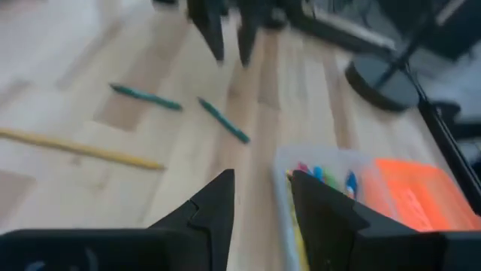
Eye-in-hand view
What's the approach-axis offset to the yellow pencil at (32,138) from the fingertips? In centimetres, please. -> 11.3 cm.
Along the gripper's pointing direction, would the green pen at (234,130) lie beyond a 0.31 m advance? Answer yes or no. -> No.
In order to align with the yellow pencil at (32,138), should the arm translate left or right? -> Left.
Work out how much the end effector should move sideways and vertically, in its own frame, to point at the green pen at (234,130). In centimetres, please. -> Left 1.9 cm / down 4.5 cm.
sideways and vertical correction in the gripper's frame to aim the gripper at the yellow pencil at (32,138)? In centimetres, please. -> Left 20.3 cm / down 2.4 cm.
